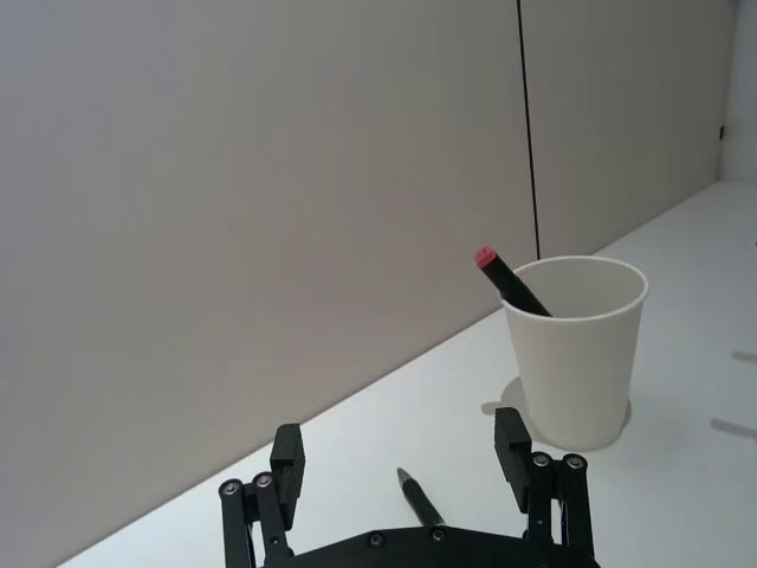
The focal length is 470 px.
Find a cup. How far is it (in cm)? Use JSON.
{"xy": [574, 354], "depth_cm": 27.0}
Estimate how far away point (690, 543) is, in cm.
24.7
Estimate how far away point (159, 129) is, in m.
0.292
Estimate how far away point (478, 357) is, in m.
0.434
